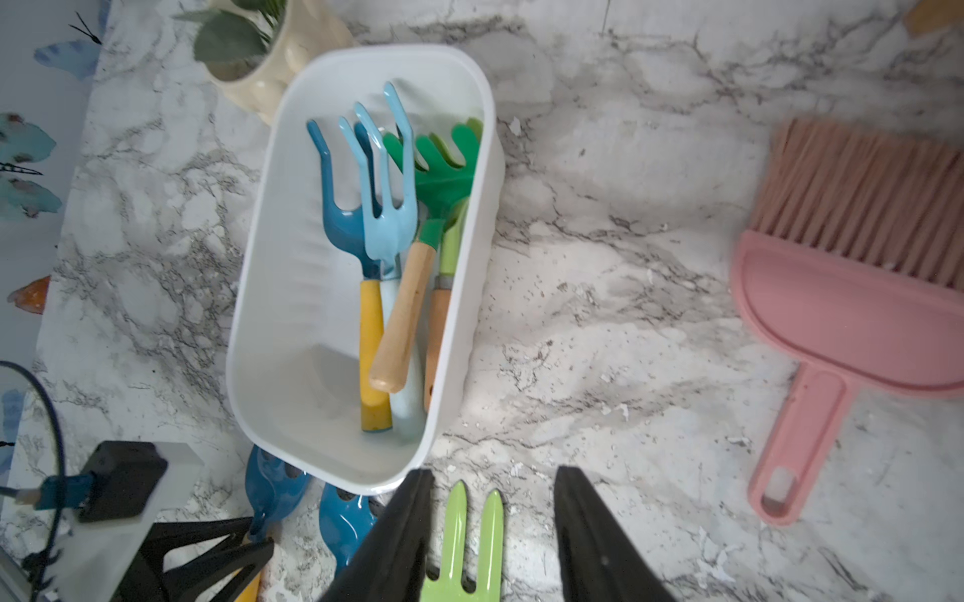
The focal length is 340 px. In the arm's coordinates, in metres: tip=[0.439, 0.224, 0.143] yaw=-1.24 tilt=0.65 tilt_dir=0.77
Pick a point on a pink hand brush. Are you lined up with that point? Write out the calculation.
Pink hand brush: pixel (855, 291)
Where the gripper would land if it went straight down: (550, 406)
Error right in the picture ≈ 0.156 m
Error up in the picture ≈ 0.064 m
Picture right, in the arm's axes = (cos(yaw), sin(yaw)) = (cos(-1.24), sin(-1.24)) = (0.325, -0.946)
Picture up, in the arm's axes = (-sin(yaw), cos(yaw)) = (0.946, 0.325)
Move = error right · picture right + error up · picture up = 0.156 · (0.325, -0.946) + 0.064 · (0.946, 0.325) = (0.111, -0.127) m
Goal = tip + move = (0.439, 0.224) + (0.111, -0.127) = (0.550, 0.097) m
Length of the move = √(0.111² + (-0.127)²) = 0.169 m
Lined up (within 0.02 m)? 0.169 ≥ 0.02, so no
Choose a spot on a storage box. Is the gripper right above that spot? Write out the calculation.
Storage box: pixel (281, 312)
Where the gripper would land if it went straight down: (550, 406)
Error right in the picture ≈ -0.196 m
Error up in the picture ≈ 0.060 m
Picture right, in the arm's axes = (cos(yaw), sin(yaw)) = (cos(-1.24), sin(-1.24)) = (0.325, -0.946)
Picture up, in the arm's axes = (-sin(yaw), cos(yaw)) = (0.946, 0.325)
Move = error right · picture right + error up · picture up = -0.196 · (0.325, -0.946) + 0.060 · (0.946, 0.325) = (-0.007, 0.205) m
Goal = tip + move = (0.439, 0.224) + (-0.007, 0.205) = (0.432, 0.429) m
Length of the move = √((-0.007)² + 0.205²) = 0.205 m
Lined up (within 0.02 m)? 0.205 ≥ 0.02, so no
